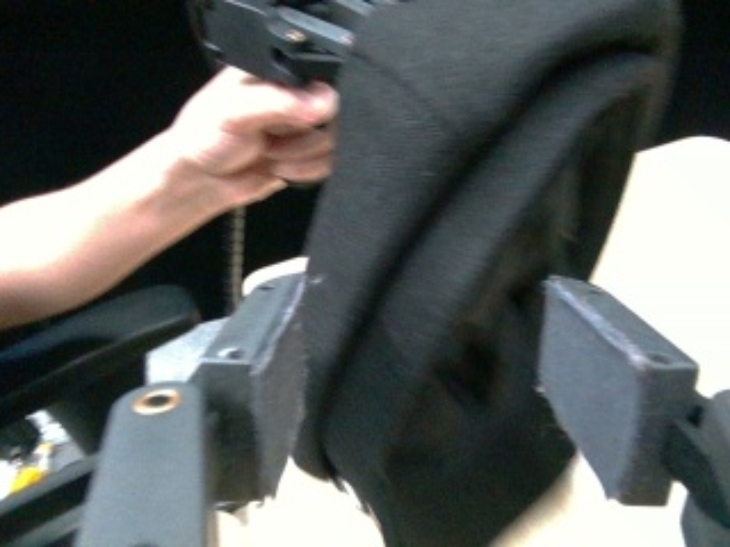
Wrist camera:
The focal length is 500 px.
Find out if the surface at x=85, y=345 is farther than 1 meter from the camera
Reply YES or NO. NO.
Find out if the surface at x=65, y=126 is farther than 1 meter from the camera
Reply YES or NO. NO.
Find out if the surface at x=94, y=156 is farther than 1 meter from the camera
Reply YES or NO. NO.
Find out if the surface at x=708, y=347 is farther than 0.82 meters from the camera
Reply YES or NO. NO.
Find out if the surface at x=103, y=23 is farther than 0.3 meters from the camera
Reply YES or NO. YES.
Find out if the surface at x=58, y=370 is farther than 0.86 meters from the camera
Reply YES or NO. NO.
